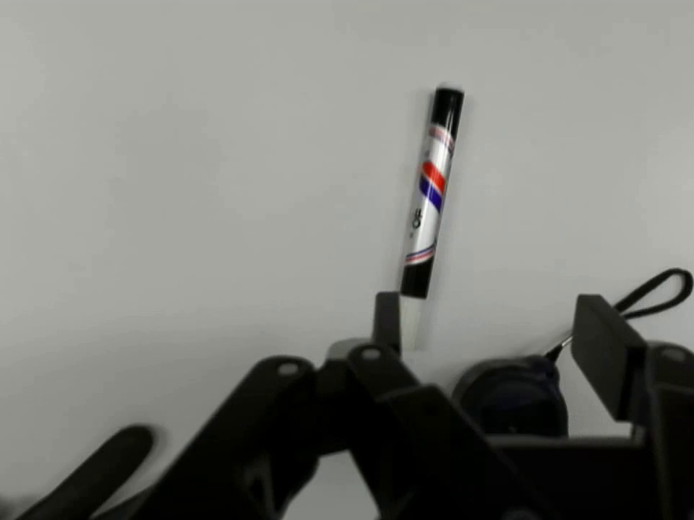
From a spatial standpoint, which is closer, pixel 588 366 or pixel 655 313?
pixel 588 366

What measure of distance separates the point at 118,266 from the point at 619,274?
27.4 centimetres

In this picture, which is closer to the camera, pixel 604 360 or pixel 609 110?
pixel 604 360

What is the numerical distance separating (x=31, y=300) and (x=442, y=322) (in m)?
0.212

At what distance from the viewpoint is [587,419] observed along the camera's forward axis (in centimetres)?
29.6

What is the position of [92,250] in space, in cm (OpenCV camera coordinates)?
(-12.8, -0.5, 28.3)

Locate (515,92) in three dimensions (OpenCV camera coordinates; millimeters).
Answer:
(95, -94, 290)

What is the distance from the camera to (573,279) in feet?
0.963

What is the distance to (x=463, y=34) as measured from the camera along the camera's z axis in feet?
0.946

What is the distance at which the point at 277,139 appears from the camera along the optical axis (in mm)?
285

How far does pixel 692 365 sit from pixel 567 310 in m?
0.186

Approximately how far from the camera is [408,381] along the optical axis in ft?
0.364

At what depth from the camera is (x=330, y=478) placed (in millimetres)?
292

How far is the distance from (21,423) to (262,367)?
228 millimetres

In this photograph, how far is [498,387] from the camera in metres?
0.266

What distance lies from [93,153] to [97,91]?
1.23 inches

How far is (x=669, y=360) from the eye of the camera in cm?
11.5

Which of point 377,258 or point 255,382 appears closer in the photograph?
point 255,382

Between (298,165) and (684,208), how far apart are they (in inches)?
8.86

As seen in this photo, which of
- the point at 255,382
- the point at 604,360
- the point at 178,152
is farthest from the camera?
the point at 178,152

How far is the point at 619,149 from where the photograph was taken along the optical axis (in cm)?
29.3

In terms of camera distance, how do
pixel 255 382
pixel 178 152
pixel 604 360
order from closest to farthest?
1. pixel 255 382
2. pixel 604 360
3. pixel 178 152

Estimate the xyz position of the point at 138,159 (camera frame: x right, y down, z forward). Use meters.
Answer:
(-0.106, -0.051, 0.283)
